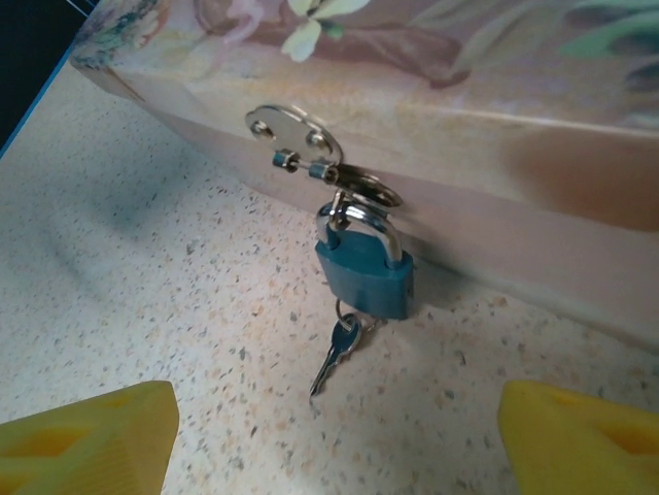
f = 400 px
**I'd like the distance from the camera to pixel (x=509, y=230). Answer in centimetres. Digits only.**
7.2

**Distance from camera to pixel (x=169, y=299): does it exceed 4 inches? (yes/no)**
yes

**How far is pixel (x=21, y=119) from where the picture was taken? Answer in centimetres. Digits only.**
56.0

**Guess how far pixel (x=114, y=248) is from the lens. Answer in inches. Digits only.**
9.8

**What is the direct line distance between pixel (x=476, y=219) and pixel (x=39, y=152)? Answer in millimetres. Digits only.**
487

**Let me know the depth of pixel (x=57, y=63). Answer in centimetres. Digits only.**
57.3

